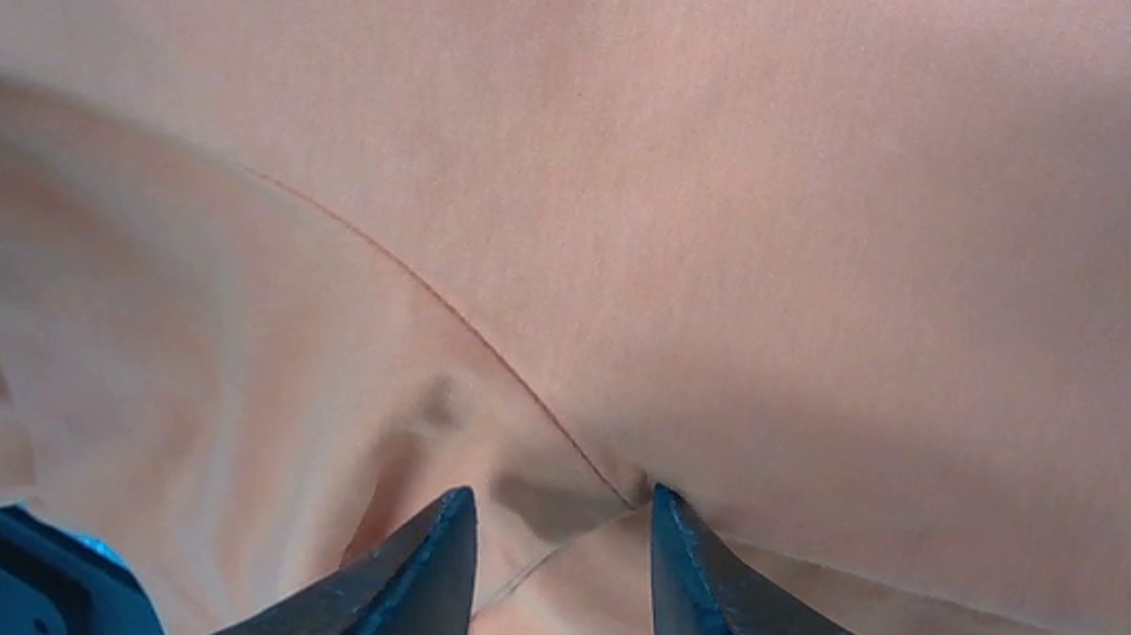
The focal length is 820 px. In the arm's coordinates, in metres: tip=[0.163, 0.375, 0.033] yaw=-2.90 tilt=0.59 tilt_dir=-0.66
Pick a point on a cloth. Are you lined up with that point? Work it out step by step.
Cloth: pixel (823, 228)
Going straight down, the gripper lands at: (589, 478)
Error right in the image ≈ 0.040 m
Error up in the image ≈ 0.052 m
Image right, in the arm's axes = (cos(yaw), sin(yaw)) = (cos(-2.90), sin(-2.90)) = (-0.971, -0.239)
Image up, in the arm's axes = (-sin(yaw), cos(yaw)) = (0.239, -0.971)
Move = error right × image right + error up × image up = 0.040 × (-0.971, -0.239) + 0.052 × (0.239, -0.971) = (-0.026, -0.060) m
Goal = tip + move = (0.163, 0.375) + (-0.026, -0.060) = (0.137, 0.315) m
Length of the move = √((-0.026)² + (-0.060)²) = 0.065 m
Lined up (within 0.02 m)? 0.065 ≥ 0.02, so no
